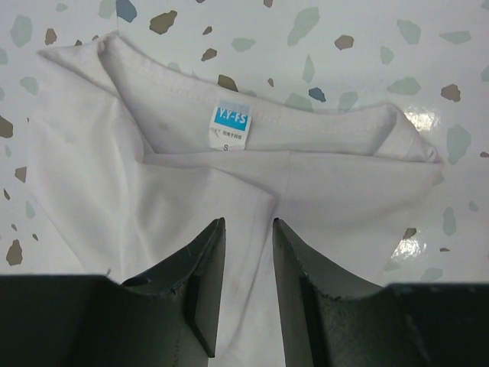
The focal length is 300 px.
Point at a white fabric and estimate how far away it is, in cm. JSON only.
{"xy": [127, 179], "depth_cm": 18.5}
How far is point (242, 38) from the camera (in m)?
0.179
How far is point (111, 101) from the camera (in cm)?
19.4
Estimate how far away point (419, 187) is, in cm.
17.9
